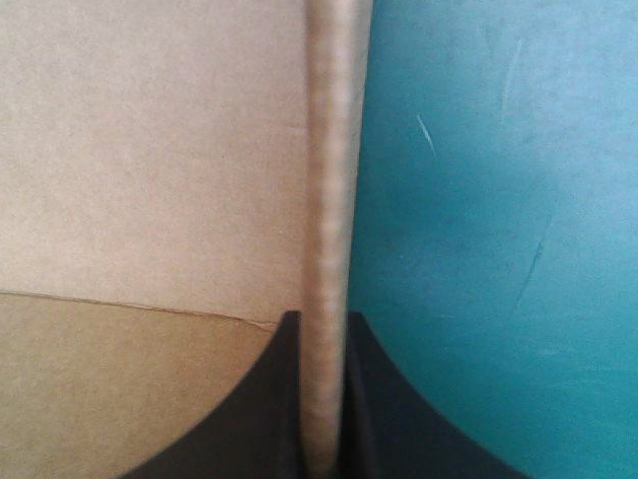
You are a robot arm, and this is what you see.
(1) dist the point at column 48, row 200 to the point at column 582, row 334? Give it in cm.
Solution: 17.9
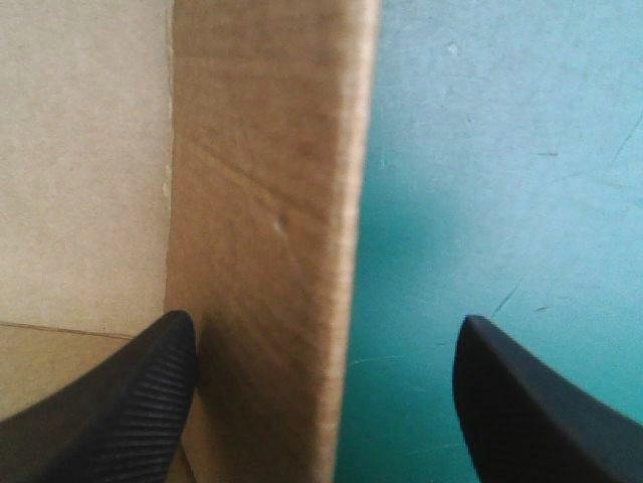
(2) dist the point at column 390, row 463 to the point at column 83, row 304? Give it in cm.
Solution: 12.4
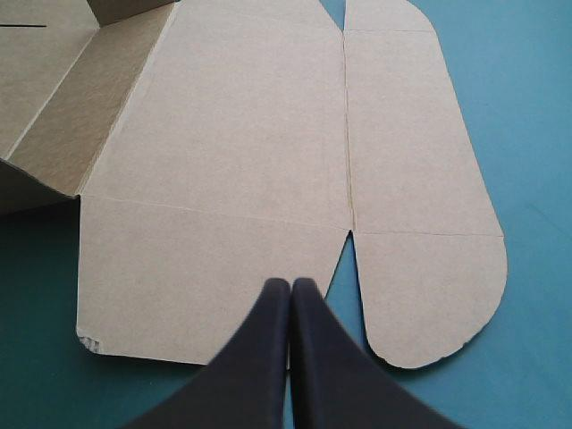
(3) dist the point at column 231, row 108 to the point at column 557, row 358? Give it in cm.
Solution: 27.5
